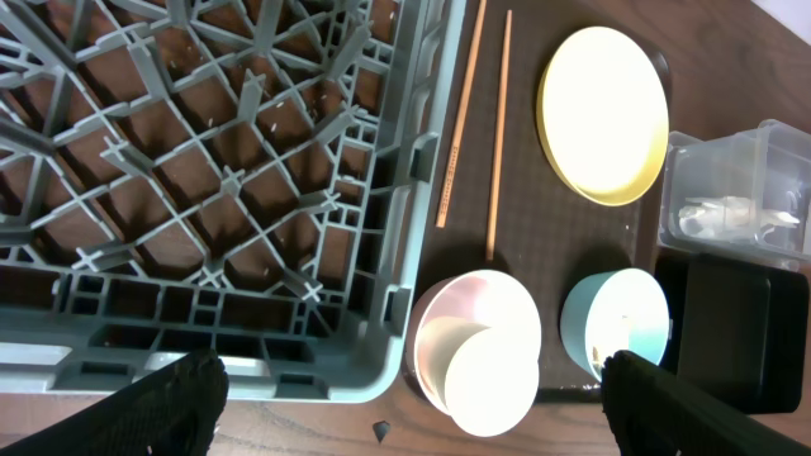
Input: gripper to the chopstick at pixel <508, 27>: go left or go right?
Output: To line up with the chopstick at pixel <508, 27>, the gripper must shift right.
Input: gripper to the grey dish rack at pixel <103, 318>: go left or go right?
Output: To line up with the grey dish rack, the gripper must shift left.
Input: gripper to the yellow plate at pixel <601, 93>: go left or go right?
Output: To line up with the yellow plate, the gripper must shift right.
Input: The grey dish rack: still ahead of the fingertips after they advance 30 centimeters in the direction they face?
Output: No
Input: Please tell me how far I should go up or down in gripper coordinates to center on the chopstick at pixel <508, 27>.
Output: In the tool frame, the vertical correction needed to align with the chopstick at pixel <508, 27> is 7.3 centimeters up.
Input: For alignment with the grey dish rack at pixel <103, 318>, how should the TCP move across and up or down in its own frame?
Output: Aligning the claw with the grey dish rack at pixel <103, 318> in the end effector's frame takes 19.0 centimeters to the left and 9.0 centimeters down.
